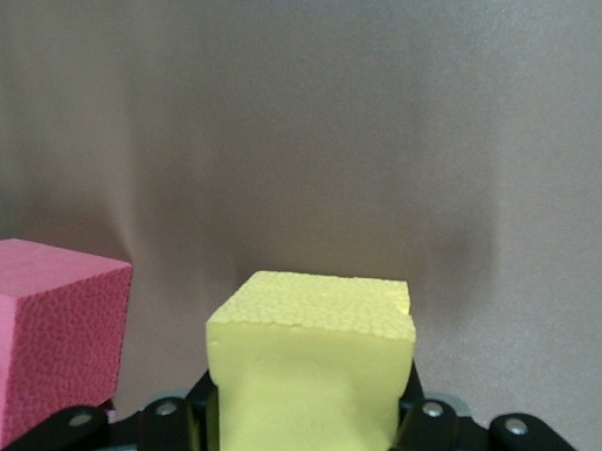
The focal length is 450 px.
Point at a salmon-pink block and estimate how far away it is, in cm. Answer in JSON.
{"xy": [46, 306], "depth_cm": 15.1}
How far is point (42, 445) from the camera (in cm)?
10.0
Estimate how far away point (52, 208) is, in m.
0.199
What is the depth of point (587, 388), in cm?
16.8
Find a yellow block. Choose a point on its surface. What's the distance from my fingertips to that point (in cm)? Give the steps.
Where the fingertips would meet: pixel (316, 384), depth ≈ 16.4 cm
Yellow block: pixel (311, 353), depth ≈ 11.9 cm
Ahead = object depth - fingertip depth = 11.9 - 16.4 = -4.5 cm
Right of the fingertips ≈ 0.2 cm
Down from the fingertips ≈ -2.5 cm
Distance = sqrt(ahead^2 + right^2 + down^2) = sqrt((-4.5)^2 + 0.2^2 + (-2.5)^2) = 5.2 cm
